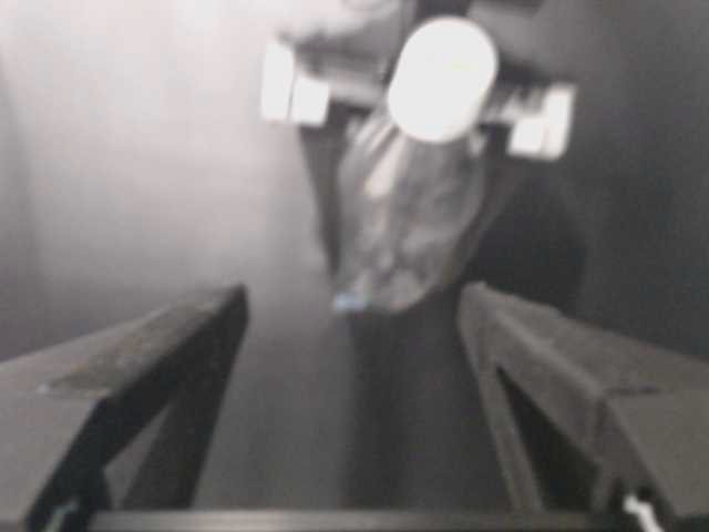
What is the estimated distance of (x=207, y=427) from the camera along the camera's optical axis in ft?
0.424

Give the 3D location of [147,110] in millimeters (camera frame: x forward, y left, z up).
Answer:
(456, 128, 105)

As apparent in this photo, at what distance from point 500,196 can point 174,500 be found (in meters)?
0.279

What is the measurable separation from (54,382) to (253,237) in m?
0.340

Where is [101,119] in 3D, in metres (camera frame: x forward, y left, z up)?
(0.454, 0.157, 0.099)

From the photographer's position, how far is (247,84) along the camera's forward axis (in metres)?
0.460

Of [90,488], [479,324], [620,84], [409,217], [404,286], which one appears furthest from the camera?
[620,84]

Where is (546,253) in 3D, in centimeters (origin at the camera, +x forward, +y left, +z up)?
(42.4, -11.6, 1.4)

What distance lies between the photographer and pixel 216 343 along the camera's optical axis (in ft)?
0.415

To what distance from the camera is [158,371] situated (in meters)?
0.101

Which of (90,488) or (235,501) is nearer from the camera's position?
(90,488)

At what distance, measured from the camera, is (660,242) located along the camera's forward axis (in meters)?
0.425

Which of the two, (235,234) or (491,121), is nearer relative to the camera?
(491,121)

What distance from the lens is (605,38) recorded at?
1.528 feet

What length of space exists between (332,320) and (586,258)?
0.153 m

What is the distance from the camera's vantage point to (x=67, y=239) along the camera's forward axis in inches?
17.00

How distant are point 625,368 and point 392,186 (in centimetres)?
21.3

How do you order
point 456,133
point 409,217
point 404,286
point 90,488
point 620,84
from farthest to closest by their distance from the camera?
point 620,84 → point 404,286 → point 409,217 → point 456,133 → point 90,488

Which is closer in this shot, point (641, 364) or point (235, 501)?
point (641, 364)

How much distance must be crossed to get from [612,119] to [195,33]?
27.2 cm

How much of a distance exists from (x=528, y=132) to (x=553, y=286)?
0.102 m

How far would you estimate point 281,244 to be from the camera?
42.8 centimetres

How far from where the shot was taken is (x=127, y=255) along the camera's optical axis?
1.404 ft
